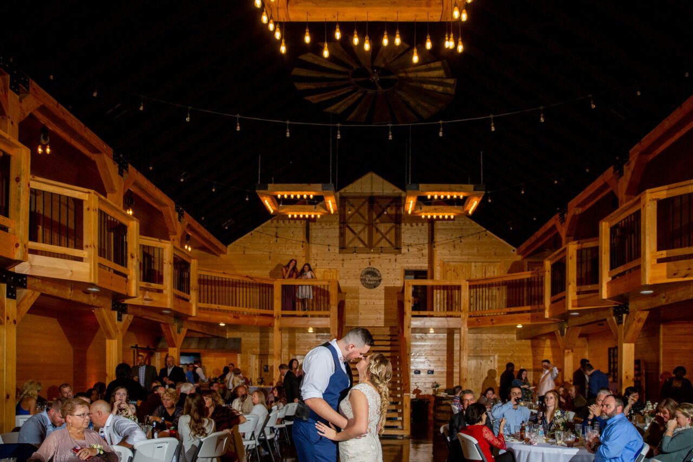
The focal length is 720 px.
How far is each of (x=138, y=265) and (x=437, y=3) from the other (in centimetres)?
624

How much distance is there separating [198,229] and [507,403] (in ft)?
37.5

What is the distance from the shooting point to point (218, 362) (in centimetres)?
2086

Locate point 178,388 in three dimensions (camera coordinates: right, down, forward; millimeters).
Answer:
(-2389, 2247, 10203)

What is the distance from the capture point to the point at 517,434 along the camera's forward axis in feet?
25.2

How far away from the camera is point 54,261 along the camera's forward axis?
9.06 metres

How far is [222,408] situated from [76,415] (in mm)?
3058

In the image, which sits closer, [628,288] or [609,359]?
[628,288]

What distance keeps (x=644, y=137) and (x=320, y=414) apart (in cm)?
920

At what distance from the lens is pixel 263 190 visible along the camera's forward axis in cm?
1455

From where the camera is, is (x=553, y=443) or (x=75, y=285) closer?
(x=553, y=443)

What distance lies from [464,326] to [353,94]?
7031mm

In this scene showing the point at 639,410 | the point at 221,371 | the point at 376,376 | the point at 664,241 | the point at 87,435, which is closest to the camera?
the point at 376,376

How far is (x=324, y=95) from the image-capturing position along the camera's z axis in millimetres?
12227

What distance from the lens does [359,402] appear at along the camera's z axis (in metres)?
4.28

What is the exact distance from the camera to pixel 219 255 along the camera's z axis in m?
21.5

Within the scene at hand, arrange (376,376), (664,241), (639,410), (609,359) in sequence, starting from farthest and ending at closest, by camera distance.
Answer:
1. (609,359)
2. (664,241)
3. (639,410)
4. (376,376)

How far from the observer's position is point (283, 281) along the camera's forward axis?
57.6 ft

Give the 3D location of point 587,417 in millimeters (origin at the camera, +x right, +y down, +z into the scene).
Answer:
(3000, 2323, 8898)

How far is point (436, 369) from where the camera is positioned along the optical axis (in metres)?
20.3

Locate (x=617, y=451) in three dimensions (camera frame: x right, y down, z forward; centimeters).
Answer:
(232, 188, 612)

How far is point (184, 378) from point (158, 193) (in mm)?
4074
